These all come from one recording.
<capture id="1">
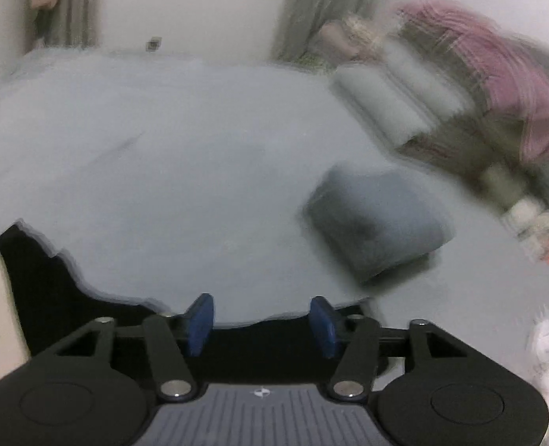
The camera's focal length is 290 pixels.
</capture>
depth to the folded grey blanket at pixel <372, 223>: 32.2 cm
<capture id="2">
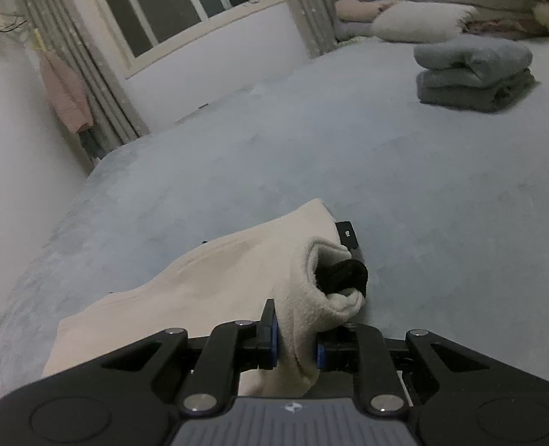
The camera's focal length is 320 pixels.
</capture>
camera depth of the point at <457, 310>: 17.0 cm
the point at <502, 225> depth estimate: 20.2 cm
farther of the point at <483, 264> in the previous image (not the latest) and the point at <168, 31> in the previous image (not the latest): The point at <168, 31> in the previous image (not the latest)
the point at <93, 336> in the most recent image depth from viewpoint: 26.1 cm
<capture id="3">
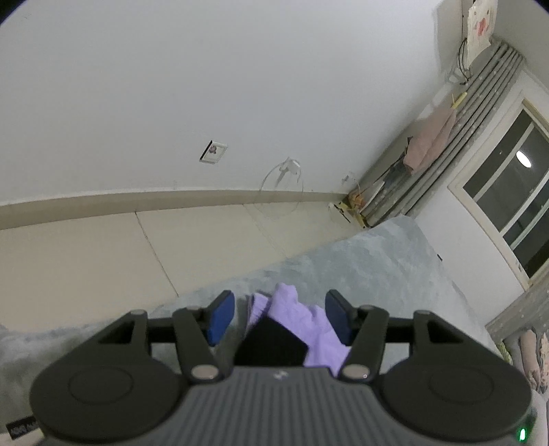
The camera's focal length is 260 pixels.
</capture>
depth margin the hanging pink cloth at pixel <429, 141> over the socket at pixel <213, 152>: 79.6 cm
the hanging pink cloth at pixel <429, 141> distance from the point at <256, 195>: 150.3 cm
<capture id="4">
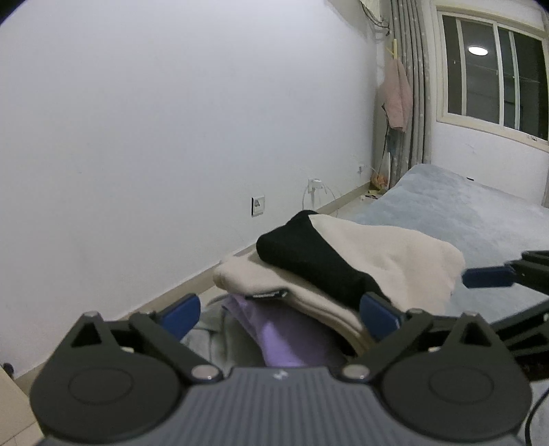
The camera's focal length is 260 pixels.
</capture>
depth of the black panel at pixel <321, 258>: 22.9 cm
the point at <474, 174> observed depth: 201.5 cm
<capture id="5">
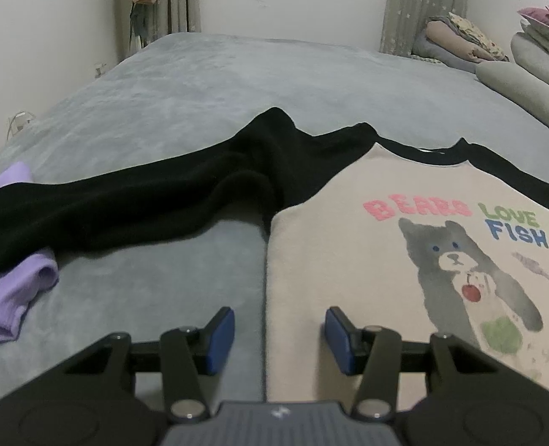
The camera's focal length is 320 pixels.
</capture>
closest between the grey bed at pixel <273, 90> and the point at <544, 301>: The point at <544, 301>
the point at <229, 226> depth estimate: 21.8 cm
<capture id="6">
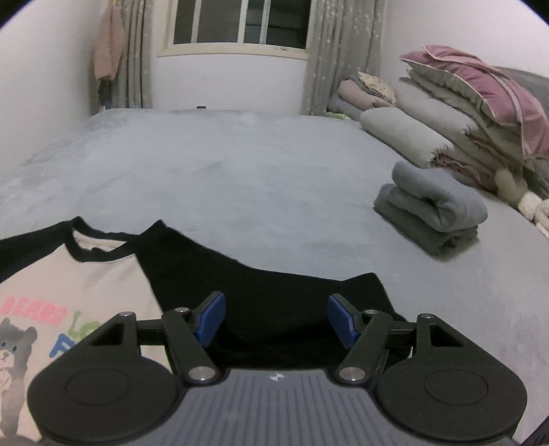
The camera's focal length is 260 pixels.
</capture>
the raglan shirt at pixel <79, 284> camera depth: 20.3 cm
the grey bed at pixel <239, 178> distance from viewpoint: 46.4 cm
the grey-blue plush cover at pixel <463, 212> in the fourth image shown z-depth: 78.4 cm
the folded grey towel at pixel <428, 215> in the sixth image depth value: 32.3 cm
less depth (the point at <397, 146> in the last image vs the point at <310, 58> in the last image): The point at <397, 146> in the last image
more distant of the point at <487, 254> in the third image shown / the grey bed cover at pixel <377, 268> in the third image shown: The point at <487, 254> in the third image shown
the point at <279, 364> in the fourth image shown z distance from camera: 18.8 cm
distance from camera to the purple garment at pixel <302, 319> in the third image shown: 27.9 cm
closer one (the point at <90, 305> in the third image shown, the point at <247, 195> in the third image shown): The point at <90, 305> in the third image shown
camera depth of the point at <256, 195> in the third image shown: 139.5 cm
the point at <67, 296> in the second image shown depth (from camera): 42.7 cm
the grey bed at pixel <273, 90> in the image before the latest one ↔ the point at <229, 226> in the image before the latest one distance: 35.9 cm
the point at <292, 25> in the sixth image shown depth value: 183.2 cm
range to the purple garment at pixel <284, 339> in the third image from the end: 20.0 cm
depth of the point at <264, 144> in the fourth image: 125.1 cm
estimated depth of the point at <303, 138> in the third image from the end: 148.9 cm
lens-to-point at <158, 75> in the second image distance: 218.1 cm
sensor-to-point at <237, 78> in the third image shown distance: 73.6 cm
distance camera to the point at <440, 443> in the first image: 3.4 cm
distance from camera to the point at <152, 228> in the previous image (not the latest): 19.7 cm
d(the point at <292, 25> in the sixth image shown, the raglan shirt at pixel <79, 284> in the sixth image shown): 269.1 cm
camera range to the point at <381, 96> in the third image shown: 135.5 cm
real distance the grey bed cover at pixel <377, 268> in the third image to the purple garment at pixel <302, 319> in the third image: 35.6 cm
